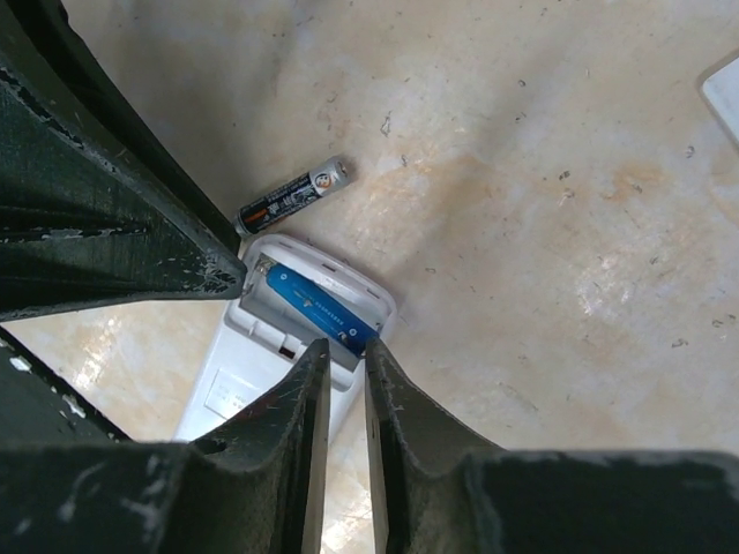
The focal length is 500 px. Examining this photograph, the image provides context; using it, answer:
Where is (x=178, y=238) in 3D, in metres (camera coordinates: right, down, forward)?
(-0.053, -0.011, 0.138)

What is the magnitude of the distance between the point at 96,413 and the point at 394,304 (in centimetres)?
15.3

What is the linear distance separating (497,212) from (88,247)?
11.6cm

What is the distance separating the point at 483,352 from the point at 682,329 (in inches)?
2.30

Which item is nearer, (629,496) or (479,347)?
(629,496)

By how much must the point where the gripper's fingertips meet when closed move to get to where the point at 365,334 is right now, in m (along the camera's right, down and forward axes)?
(0.005, -0.003, 0.010)

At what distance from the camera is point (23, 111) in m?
0.107

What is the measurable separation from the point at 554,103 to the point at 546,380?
85 millimetres

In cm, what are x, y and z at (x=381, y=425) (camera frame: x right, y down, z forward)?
(0.2, 2.5, 8.6)

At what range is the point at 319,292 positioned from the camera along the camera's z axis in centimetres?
16.1

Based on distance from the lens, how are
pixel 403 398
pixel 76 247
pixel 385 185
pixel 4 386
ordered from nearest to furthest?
pixel 403 398 → pixel 76 247 → pixel 385 185 → pixel 4 386

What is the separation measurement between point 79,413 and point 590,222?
8.90 inches

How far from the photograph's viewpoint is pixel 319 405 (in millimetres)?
99

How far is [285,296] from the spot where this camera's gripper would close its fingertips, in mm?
30

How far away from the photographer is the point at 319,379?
0.109 meters

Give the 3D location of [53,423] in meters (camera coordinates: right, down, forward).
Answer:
(-0.149, 0.069, 0.230)

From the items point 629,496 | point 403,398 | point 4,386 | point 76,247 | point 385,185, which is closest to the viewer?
point 629,496

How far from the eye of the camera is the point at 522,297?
0.157 metres

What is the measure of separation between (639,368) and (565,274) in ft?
0.123

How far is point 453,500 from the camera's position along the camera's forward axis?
39mm

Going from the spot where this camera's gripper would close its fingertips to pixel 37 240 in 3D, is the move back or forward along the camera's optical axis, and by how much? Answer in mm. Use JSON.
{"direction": "back", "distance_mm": 26}

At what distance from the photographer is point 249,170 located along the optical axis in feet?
0.554

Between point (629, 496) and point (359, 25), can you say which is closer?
point (629, 496)

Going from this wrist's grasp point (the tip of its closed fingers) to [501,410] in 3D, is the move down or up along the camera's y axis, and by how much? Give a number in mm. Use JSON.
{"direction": "down", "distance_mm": 24}

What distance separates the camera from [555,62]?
13.6 centimetres

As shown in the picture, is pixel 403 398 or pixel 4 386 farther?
pixel 4 386

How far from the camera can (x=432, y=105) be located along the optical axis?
148mm
